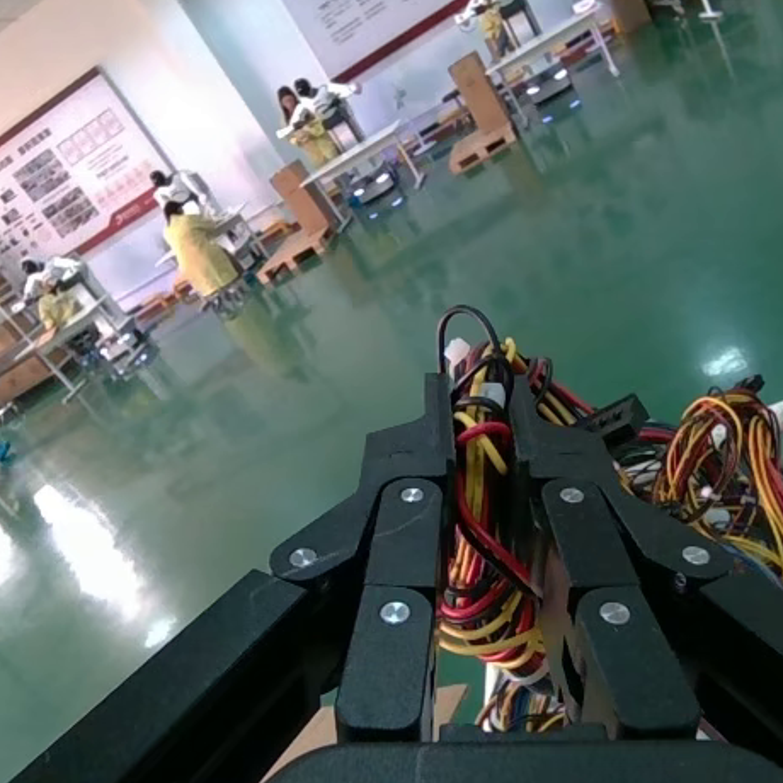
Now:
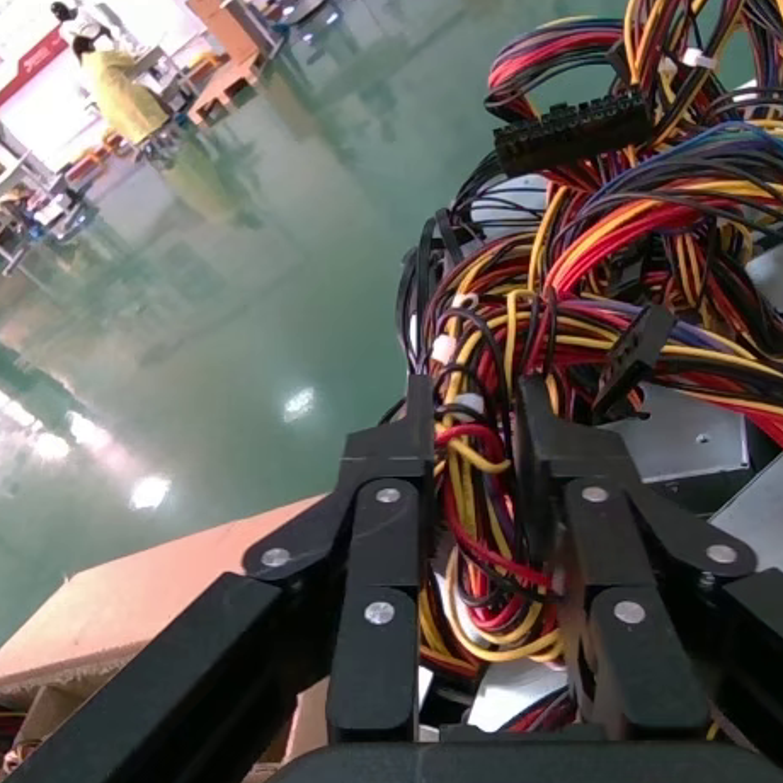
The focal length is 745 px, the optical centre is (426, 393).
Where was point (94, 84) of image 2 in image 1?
[177, 241]
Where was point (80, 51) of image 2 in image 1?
[170, 213]
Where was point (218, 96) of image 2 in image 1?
[286, 261]
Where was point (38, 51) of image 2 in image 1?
[130, 208]
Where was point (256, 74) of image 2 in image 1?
[323, 245]
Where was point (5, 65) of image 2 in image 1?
[100, 217]
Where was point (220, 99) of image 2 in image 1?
[288, 264]
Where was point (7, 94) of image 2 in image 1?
[96, 241]
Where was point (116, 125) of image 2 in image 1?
[190, 278]
